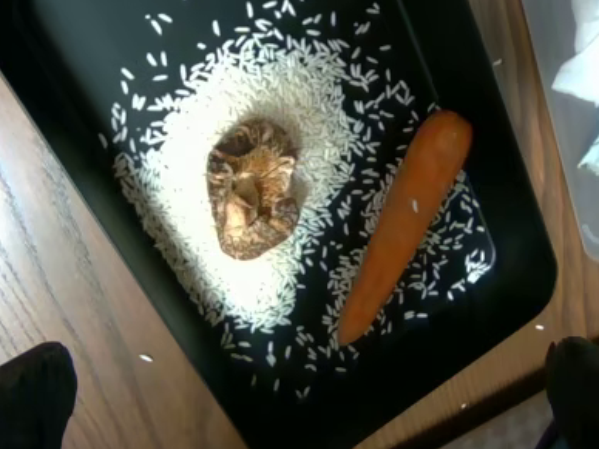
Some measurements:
Pulling the carrot to centre it in the picture: is the leading edge its right or left side?
Answer: Left
To shove the carrot toward the middle of the image, which side of it do you press on, left or right?
Answer: Right
